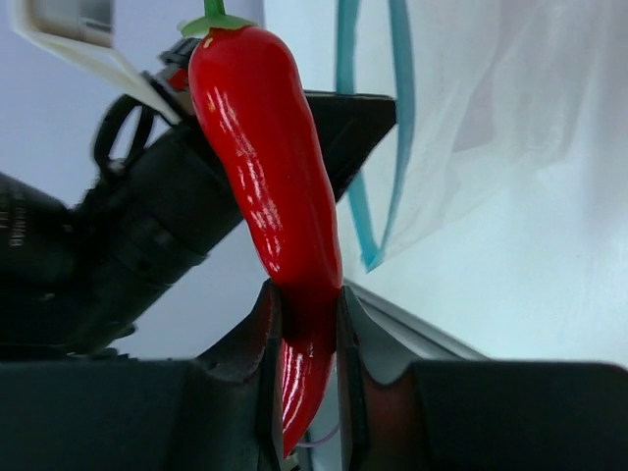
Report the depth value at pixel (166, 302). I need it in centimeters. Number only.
79.7

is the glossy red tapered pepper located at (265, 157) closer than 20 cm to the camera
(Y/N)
Y

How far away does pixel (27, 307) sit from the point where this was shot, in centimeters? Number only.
15.0

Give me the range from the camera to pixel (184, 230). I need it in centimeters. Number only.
17.0

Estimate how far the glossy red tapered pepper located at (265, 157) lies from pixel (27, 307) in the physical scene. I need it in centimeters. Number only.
12.1

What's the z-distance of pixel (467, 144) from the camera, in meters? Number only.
0.375

